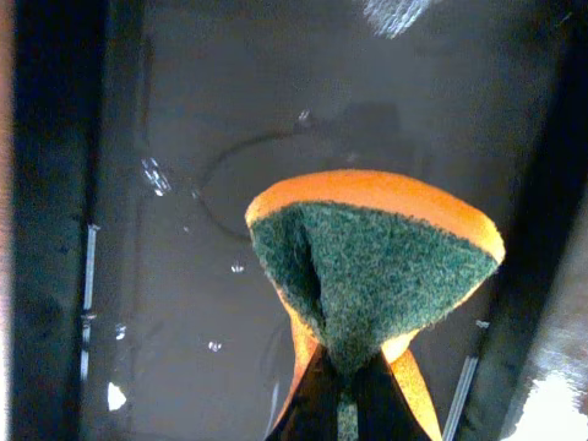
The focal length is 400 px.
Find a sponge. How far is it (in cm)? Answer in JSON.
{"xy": [380, 251], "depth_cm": 8.1}
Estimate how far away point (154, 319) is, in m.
0.188
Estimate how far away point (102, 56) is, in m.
0.159
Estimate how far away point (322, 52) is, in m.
0.161
